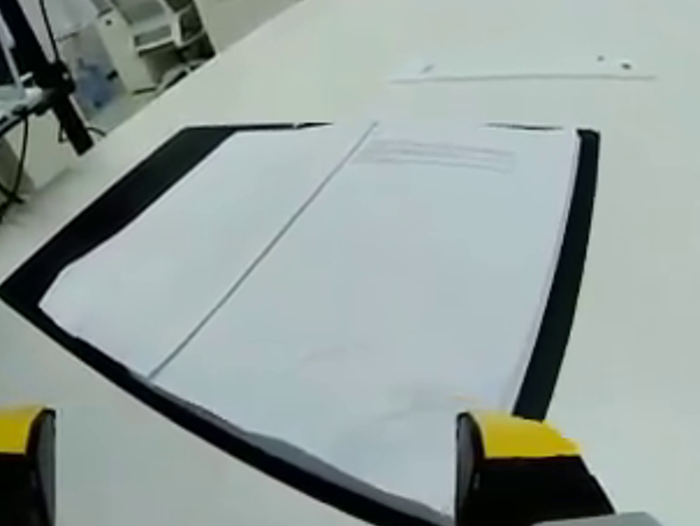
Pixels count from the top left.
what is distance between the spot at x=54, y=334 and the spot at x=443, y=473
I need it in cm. Approximately 30.8 cm.
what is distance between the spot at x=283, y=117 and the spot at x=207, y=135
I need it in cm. Approximately 10.0 cm.
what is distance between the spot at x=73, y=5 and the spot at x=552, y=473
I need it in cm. Approximately 470.9 cm.
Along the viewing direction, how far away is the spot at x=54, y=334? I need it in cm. Approximately 33.3 cm.
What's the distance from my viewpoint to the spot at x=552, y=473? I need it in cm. Approximately 10.7 cm.
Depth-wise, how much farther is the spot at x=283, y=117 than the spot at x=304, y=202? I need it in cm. Approximately 16.0 cm.
